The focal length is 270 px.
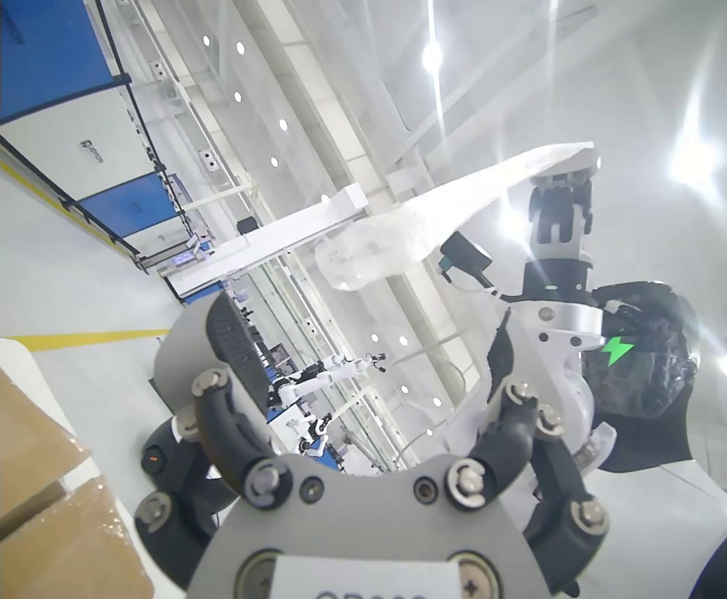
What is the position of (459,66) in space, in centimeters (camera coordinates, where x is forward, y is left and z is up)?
(383.9, -129.1, 344.8)

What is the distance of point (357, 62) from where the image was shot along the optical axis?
15.560 feet

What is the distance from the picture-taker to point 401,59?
4.31m

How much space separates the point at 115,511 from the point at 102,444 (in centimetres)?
183.0

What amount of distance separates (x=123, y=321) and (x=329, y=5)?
5.78 meters

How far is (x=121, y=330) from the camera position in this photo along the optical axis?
246.2 cm

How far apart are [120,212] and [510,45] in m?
5.40

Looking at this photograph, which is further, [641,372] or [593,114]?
[593,114]

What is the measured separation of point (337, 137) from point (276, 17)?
2.27 metres

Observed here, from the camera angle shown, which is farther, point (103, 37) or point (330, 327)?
point (330, 327)

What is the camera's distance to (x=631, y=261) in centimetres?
332.0

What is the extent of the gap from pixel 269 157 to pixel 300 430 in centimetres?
591.0

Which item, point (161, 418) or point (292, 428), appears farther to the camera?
point (292, 428)

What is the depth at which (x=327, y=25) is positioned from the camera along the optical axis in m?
4.56

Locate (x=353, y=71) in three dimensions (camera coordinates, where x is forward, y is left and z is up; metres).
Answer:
(4.902, 0.337, 4.262)

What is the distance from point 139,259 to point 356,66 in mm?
5160

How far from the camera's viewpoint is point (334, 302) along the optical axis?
283.54 inches

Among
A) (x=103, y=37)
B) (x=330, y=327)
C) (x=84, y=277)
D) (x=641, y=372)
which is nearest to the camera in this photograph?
(x=641, y=372)

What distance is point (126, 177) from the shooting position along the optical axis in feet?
9.35

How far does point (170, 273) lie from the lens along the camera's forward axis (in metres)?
5.33

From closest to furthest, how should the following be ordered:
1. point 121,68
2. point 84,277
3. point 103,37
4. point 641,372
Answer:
point 641,372
point 103,37
point 121,68
point 84,277

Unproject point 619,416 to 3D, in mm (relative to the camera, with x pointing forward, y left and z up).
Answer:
(372, -362, -171)

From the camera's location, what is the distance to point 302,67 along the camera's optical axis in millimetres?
4853
